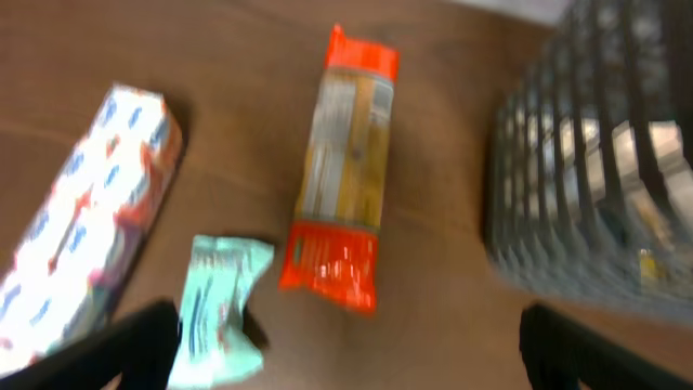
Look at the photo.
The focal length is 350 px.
Question: Quick one: is the red pasta package at (336, 228) under 3.6 centimetres wide? Yes or no?
Answer: No.

Question: Which one is farther, camera-wise: the red pasta package at (336, 228) or the mint packet at (218, 358)?
Answer: The red pasta package.

